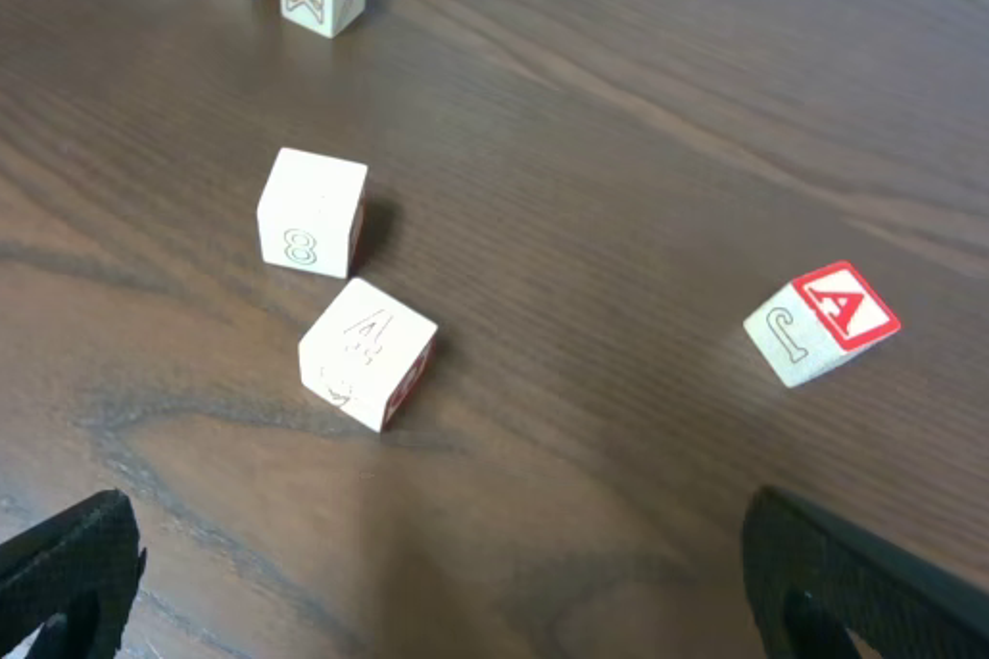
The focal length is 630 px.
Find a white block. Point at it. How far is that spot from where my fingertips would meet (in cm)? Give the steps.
Where the fingertips would meet: pixel (429, 539), depth ~ 9.5 cm
White block: pixel (365, 348), depth ~ 17.5 cm
Forward = object depth - fingertip depth = 17.5 - 9.5 = 8.0 cm
Right of the fingertips ~ -1.8 cm
Down from the fingertips ~ -2.4 cm
Distance = sqrt(forward**2 + right**2 + down**2) = sqrt(8.0**2 + (-1.8)**2 + (-2.4)**2) = 8.5 cm
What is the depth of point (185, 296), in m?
0.210
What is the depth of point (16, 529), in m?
0.168
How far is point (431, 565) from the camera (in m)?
0.179
